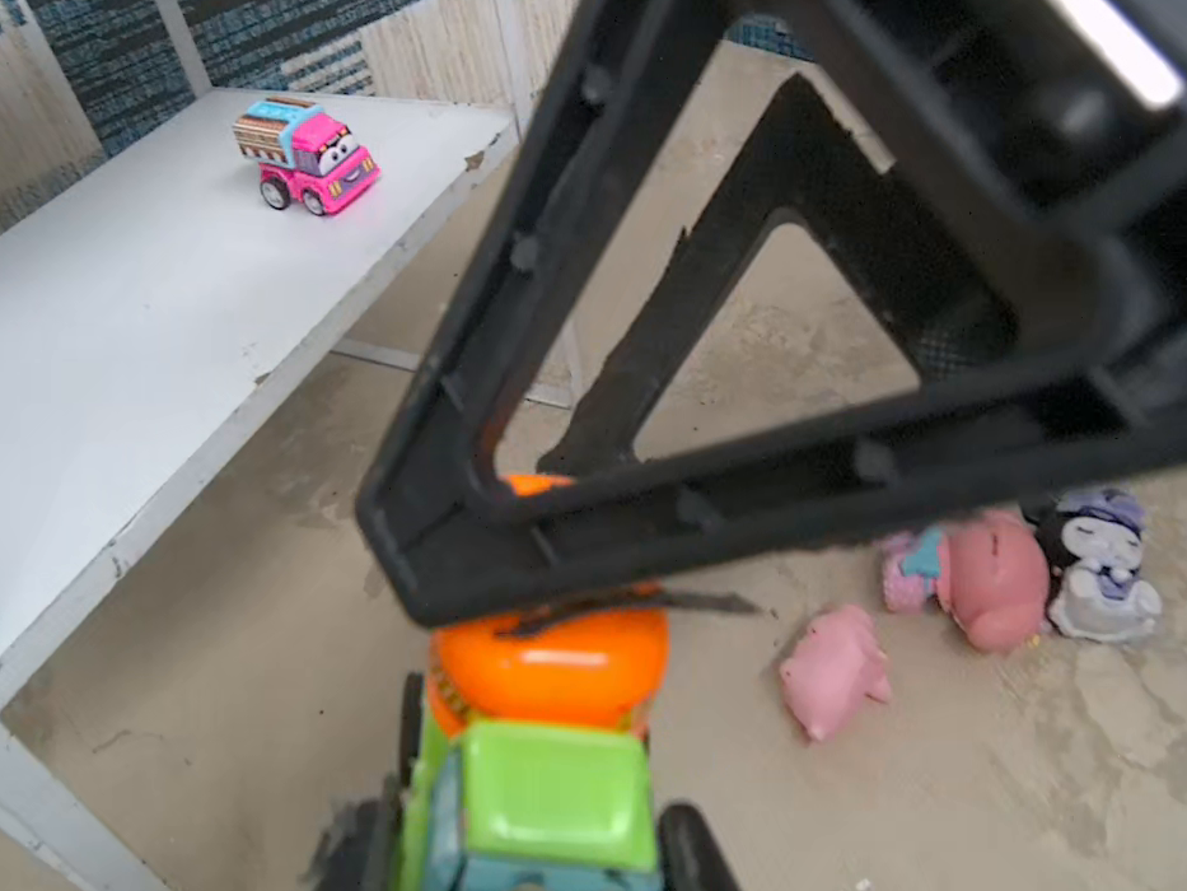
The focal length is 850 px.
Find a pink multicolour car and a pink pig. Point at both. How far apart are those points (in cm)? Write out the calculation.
Pink multicolour car: pixel (314, 162), depth ≈ 32.4 cm
Pink pig: pixel (832, 671), depth ≈ 31.1 cm
Offset across the image ≈ 26.0 cm
Depth offset = 32.4 − 31.1 = 1.3 cm
Straight-line distance = √(offset across the image² + depth offset²) = √(26.0² + 1.3²) = 26.0 cm
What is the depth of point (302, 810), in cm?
33.8
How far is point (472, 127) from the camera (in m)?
0.372
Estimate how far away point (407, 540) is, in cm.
8.5
